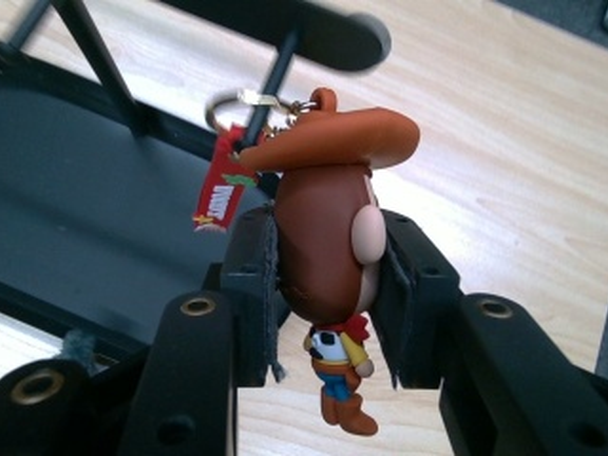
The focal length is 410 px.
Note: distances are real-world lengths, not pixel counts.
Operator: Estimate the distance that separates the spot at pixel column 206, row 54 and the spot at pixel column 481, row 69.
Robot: 0.223 metres
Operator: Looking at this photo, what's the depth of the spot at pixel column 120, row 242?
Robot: 0.277 metres
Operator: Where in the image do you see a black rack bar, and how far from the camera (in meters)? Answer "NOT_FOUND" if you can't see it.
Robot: column 304, row 27, 0.117 metres
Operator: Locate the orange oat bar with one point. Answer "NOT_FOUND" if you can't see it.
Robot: NOT_FOUND
